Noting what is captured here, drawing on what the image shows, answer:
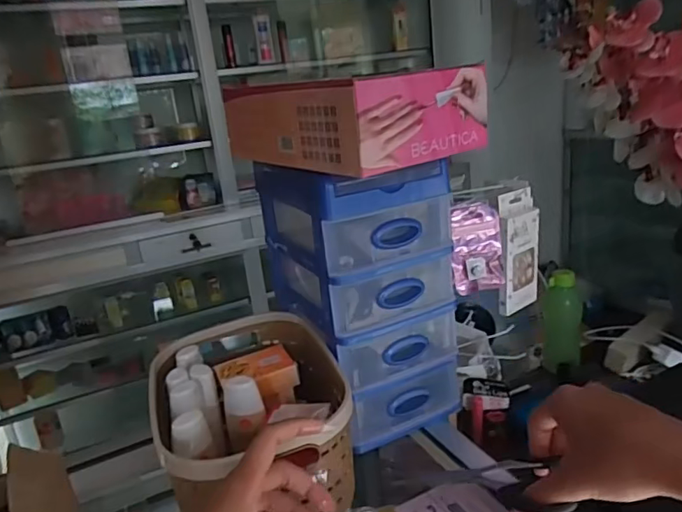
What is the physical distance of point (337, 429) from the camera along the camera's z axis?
1.339 ft

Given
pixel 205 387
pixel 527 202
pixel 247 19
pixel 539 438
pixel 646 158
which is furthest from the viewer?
pixel 247 19

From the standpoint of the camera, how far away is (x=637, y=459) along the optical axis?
0.288 m

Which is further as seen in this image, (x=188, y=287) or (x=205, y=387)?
(x=188, y=287)

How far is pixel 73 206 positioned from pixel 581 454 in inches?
69.49

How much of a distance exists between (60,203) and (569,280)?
152.5 cm

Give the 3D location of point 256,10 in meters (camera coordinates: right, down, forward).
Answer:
(-0.288, -0.841, 1.823)

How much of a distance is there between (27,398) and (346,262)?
170.1cm

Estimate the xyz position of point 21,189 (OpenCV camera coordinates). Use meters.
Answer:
(-1.071, -0.221, 1.784)

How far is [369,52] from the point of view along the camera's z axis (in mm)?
2117

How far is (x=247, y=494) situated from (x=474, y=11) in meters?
2.251

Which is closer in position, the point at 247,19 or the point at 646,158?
the point at 646,158

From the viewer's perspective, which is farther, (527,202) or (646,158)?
(646,158)

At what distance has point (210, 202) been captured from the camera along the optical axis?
1893mm

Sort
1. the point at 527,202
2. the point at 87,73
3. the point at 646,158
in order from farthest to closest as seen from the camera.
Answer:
the point at 87,73
the point at 646,158
the point at 527,202

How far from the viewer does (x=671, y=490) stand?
0.909ft

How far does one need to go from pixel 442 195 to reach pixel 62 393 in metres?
1.657

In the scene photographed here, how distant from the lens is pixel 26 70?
1.717m

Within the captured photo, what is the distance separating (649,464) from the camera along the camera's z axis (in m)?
0.284

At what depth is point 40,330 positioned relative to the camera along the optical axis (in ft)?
5.222

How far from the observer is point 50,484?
377 millimetres

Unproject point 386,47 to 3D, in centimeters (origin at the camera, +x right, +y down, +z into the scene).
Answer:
(17.9, -82.7, 210.8)

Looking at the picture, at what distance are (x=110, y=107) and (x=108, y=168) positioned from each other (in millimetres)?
200
